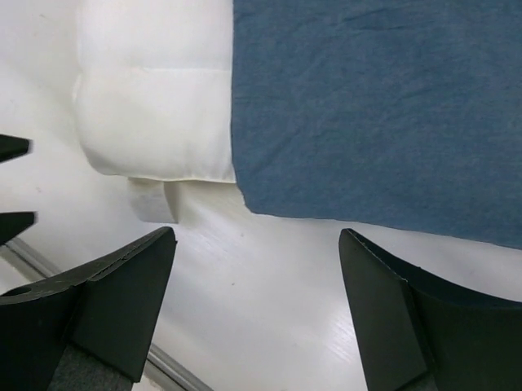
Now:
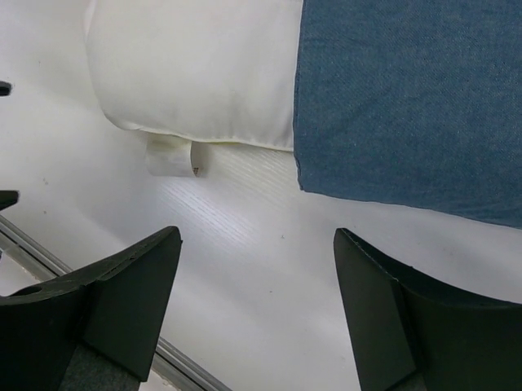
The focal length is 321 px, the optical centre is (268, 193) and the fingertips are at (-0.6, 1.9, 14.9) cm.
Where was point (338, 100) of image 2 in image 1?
[263, 141]
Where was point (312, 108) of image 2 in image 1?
[244, 148]
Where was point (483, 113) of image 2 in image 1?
[367, 144]
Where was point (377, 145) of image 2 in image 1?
[296, 173]
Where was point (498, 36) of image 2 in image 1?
[370, 88]
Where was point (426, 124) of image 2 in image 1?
[329, 154]
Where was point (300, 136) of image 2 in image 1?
[239, 170]
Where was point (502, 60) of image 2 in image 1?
[374, 105]
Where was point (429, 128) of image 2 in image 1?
[332, 157]
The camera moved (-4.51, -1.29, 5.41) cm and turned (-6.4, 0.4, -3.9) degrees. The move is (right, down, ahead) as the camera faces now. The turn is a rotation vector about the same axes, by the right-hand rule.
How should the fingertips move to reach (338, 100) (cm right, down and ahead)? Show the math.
Same point in image 1: (263, 141)
Lens distortion: small
Without the rotation = (263, 141) rotated by (6.4, -0.4, 3.9) degrees = (265, 103)
Parallax in x = 265 − 338 = -73 px
Pixels from centre = 265 − 268 = -3 px
Depth = (focal length × move right − pixels from centre × move ahead) / parallax = (321 × (-4.51) − (-3) × 5.41) / (-73) = (-1447.71 − (-16.23)) / (-73) = -1431.48 / (-73) = 19.6 cm
Right of the camera = (x − centre x) × depth / focal length = (338 − 268) × 19.6 / 321 = 4.3 cm
Down from the camera = (y − centre y) × depth / focal length = (100 − 193) × 19.6 / 321 = -5.7 cm
Offset = (right, down, depth) − fingertips = (4.3, -5.7, 19.6) − (-0.6, 1.9, 14.9) = (4.9, -7.6, 4.7) cm
Would the fingertips close on that exact spot? no
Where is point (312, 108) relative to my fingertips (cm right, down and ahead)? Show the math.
Same point in image 1: (244, 148)
Lens distortion: small
Without the rotation = (244, 148) rotated by (6.4, -0.4, 3.9) degrees = (246, 109)
Parallax in x = 246 − 312 = -66 px
Pixels from centre = 246 − 268 = -22 px
Depth = (focal length × move right − pixels from centre × move ahead) / parallax = (321 × (-4.51) − (-22) × 5.41) / (-66) = (-1447.71 − (-119.02)) / (-66) = -1328.69 / (-66) = 20.1 cm
Right of the camera = (x − centre x) × depth / focal length = (312 − 268) × 20.1 / 321 = 2.8 cm
Down from the camera = (y − centre y) × depth / focal length = (108 − 193) × 20.1 / 321 = -5.3 cm
Offset = (right, down, depth) − fingertips = (2.8, -5.3, 20.1) − (-0.6, 1.9, 14.9) = (3.4, -7.2, 5.2) cm
Would the fingertips close on that exact spot? no
